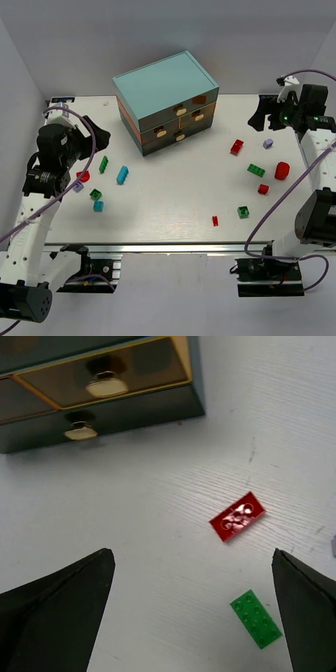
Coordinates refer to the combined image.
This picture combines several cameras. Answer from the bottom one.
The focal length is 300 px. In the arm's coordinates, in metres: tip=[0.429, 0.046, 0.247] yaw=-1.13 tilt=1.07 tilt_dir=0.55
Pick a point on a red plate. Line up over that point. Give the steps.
Red plate: at (236, 518)
Going straight down, the gripper lands at: (236, 567)
Gap right in the picture ≈ 0.001 m
Gap up in the picture ≈ 0.059 m
Picture right, in the arm's axes = (cos(yaw), sin(yaw)) = (cos(-1.13), sin(-1.13)) = (0.427, -0.904)
Picture up, in the arm's axes = (-sin(yaw), cos(yaw)) = (0.904, 0.427)
Move = gap right × picture right + gap up × picture up = 0.001 × (0.427, -0.904) + 0.059 × (0.904, 0.427) = (0.054, 0.024) m
New position = tip + move = (0.429, 0.046) + (0.054, 0.024) = (0.483, 0.070) m
Length of the move = √(0.054² + 0.024²) = 0.059 m
Lined up before the move (within 0.02 m)? 0.059 ≥ 0.02, so no
